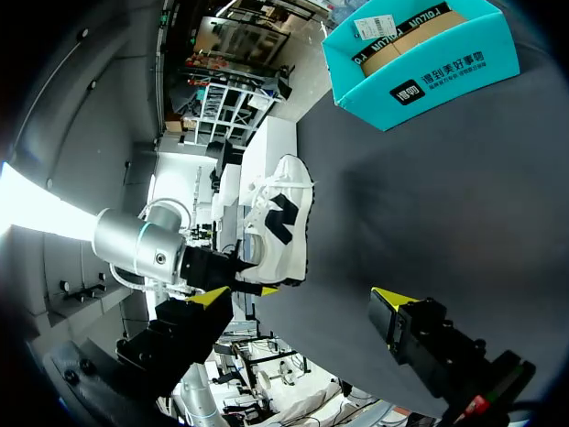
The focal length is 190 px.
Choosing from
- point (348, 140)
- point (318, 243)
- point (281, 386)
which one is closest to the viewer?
point (348, 140)

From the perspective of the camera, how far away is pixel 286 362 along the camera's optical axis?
224.5cm

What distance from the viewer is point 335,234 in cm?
52.3

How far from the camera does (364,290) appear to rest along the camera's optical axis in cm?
40.5

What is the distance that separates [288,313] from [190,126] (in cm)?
489.1

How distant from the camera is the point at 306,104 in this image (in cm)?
236.9

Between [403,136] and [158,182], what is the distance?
536.5 centimetres

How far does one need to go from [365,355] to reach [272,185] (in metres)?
0.48

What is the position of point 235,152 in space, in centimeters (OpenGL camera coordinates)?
(-107.7, 130.7, -390.7)

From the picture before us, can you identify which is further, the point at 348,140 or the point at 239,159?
the point at 239,159

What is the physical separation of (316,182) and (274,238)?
335 millimetres

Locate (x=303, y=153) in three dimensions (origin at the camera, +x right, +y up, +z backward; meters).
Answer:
(0.072, 0.234, -0.722)

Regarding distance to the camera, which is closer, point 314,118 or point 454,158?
point 454,158

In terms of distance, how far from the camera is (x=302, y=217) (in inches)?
14.98

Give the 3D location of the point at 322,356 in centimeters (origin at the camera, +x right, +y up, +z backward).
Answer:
(11.5, -47.7, -50.2)

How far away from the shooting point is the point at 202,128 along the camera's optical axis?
175.66 inches

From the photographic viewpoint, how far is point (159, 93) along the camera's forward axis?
116.94 inches

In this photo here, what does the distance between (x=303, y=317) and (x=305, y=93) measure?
9.208ft

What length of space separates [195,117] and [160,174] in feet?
6.25

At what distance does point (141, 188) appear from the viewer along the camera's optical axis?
3909 millimetres

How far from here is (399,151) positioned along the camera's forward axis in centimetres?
35.2

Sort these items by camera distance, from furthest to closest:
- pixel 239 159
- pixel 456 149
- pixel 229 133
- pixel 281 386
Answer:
pixel 229 133
pixel 239 159
pixel 281 386
pixel 456 149

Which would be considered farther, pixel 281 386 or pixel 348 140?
pixel 281 386
